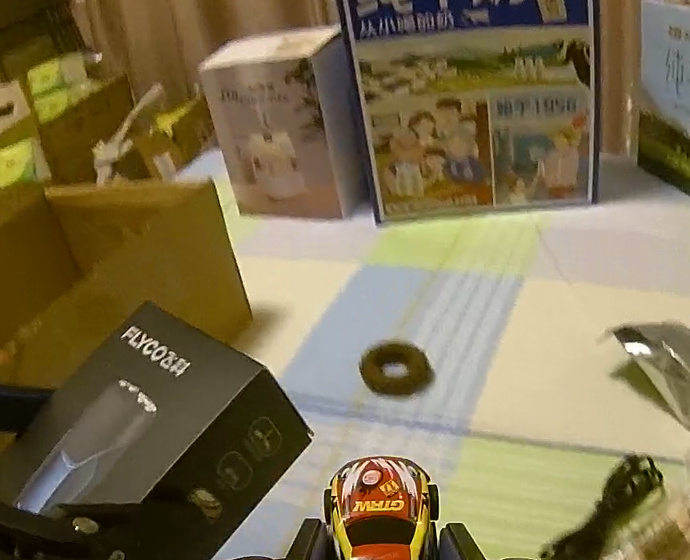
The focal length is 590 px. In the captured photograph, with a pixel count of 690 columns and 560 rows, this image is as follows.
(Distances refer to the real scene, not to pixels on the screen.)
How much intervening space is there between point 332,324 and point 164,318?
267 mm

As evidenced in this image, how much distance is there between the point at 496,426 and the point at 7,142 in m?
1.479

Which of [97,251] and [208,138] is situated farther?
[208,138]

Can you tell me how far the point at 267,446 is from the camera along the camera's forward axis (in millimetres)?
187

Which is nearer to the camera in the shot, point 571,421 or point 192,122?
point 571,421

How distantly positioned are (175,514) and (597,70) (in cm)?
50.8

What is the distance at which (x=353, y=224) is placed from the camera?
0.609m

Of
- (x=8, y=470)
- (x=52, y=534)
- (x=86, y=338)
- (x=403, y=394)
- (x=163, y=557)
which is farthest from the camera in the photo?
(x=403, y=394)

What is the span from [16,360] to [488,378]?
0.296 metres

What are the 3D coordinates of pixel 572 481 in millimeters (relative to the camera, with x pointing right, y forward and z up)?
(130, 309, -111)

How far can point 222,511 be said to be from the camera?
0.177m

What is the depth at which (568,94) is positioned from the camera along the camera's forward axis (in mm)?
508

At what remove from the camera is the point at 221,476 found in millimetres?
176

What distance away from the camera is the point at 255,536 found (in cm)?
31.7

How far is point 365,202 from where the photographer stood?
2.120 ft

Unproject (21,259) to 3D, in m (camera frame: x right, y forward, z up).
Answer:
(-0.303, 0.507, 0.031)

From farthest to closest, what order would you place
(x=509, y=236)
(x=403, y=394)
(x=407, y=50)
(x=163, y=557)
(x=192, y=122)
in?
(x=192, y=122)
(x=509, y=236)
(x=407, y=50)
(x=403, y=394)
(x=163, y=557)

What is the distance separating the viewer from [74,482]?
0.170m

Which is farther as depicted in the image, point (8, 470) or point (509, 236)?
point (509, 236)

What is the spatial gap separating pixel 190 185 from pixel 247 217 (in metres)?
0.237

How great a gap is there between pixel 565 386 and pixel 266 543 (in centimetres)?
21.7

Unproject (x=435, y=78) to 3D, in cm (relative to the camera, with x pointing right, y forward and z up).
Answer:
(7.7, 51.0, 18.2)

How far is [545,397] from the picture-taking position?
369mm
